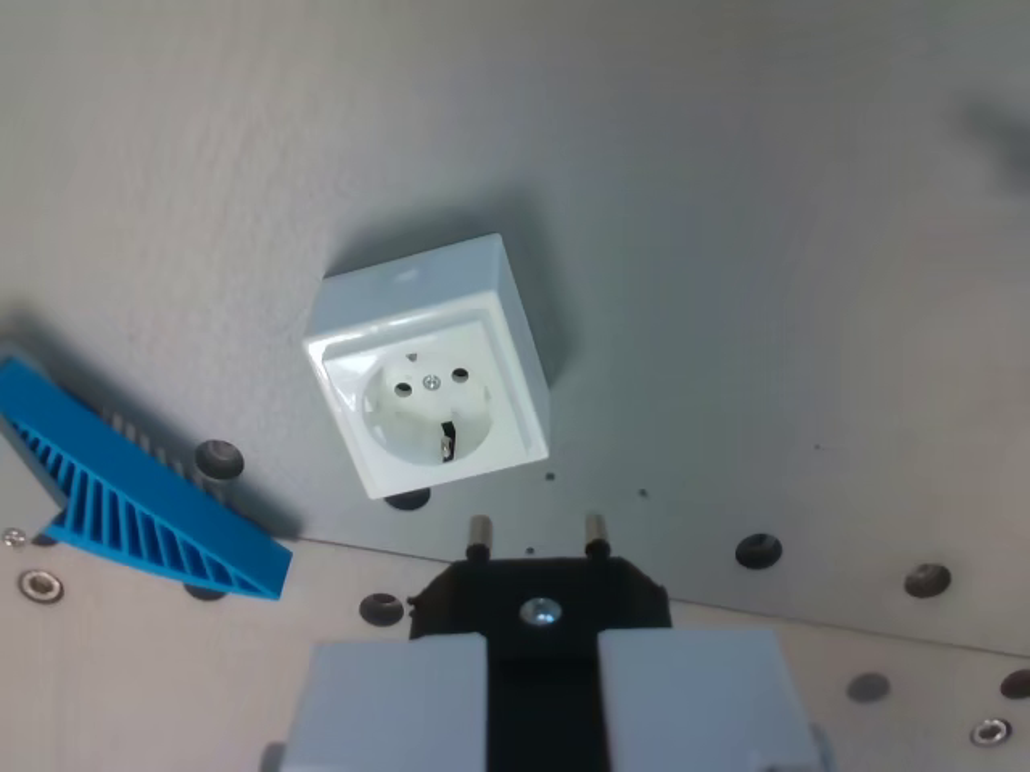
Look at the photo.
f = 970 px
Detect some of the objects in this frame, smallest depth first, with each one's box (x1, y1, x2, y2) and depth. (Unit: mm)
white power socket: [304, 235, 549, 499]; 304 mm
blue plastic part: [0, 359, 291, 600]; 335 mm

